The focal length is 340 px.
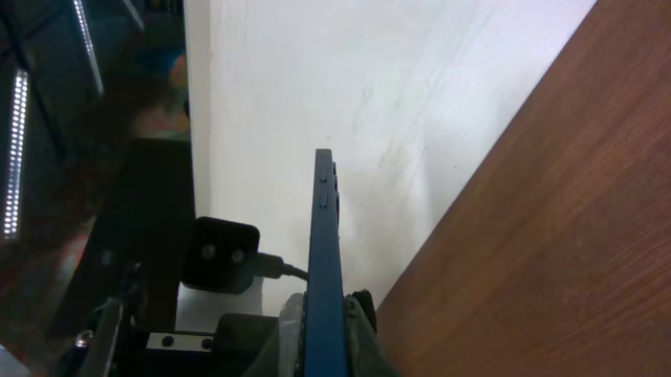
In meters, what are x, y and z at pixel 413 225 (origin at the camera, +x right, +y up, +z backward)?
(0.135, -0.064, -0.569)

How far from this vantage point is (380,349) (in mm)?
63

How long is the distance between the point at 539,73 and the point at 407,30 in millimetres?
175

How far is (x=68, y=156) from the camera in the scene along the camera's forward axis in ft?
6.609

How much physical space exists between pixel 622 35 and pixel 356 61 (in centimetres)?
24.5

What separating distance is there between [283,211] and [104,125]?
2.206 metres

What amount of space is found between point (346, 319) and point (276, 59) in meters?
0.309

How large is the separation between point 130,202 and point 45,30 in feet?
4.428

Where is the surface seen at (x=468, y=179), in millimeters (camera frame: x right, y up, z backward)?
(201, 12, -504)

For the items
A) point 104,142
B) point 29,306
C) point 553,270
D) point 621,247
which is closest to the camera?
point 621,247

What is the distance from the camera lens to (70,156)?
201.7cm

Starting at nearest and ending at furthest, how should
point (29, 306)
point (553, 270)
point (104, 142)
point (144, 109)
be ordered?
point (553, 270) < point (29, 306) < point (104, 142) < point (144, 109)

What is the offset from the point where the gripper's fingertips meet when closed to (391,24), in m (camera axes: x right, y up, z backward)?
(0.057, 0.192, -0.233)

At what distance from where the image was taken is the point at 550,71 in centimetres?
38.1

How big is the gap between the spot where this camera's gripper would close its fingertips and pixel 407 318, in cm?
60.8

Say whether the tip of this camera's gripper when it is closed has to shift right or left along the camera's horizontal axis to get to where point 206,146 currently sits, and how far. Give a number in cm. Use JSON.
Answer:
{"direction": "left", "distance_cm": 14.8}

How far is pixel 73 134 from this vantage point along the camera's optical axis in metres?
2.068

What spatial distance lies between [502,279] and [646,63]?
0.266 meters

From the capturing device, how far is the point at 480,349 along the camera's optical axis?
452 mm

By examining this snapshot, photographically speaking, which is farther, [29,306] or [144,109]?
[144,109]

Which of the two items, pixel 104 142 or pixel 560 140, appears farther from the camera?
pixel 104 142

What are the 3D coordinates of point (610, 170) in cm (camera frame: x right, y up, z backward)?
(25.7, 1.6, -31.1)

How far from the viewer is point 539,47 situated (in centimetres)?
36.5

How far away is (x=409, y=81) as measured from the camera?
374mm

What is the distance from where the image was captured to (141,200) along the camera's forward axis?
125.9cm

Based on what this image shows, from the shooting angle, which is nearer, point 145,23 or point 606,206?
point 606,206

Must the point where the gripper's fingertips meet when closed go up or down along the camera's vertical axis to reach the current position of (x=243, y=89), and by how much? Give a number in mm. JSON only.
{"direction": "up", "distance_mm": 137}
